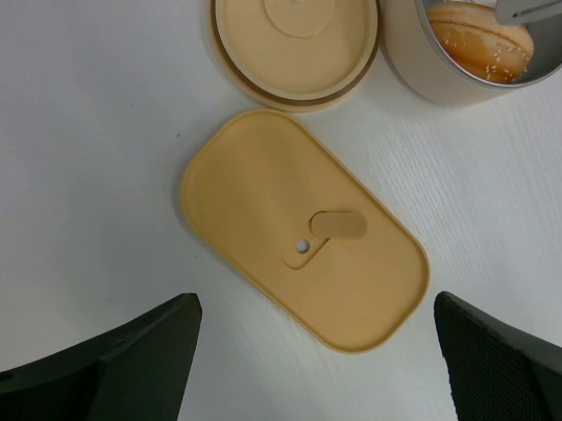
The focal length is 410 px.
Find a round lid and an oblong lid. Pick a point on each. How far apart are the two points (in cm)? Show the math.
Round lid: pixel (296, 43), depth ≈ 26.7 cm
Oblong lid: pixel (306, 245), depth ≈ 28.8 cm
Difference across the image ≈ 13.3 cm
Depth difference = 28.8 − 26.7 = 2.1 cm
Distance = √(difference across the image² + depth difference²) = √(13.3² + 2.1²) = 13.5 cm
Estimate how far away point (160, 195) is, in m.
0.27
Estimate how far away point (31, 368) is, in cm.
8.2
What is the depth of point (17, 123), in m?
0.25
